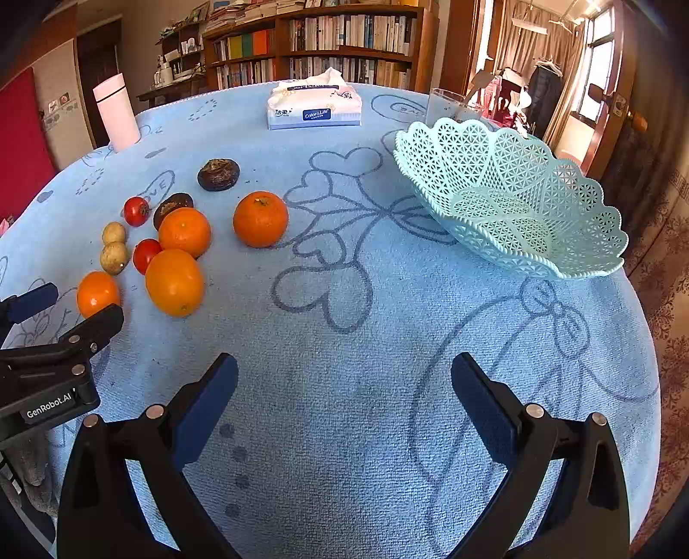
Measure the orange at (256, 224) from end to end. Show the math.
Physical size ≈ 3.8 cm
Edges: (244, 243), (276, 195)
Apparent size = √((276 - 244)² + (243 - 195)²) = 58 px
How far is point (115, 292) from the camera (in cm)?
13.3
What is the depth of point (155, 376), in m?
0.117
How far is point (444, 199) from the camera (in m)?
0.217
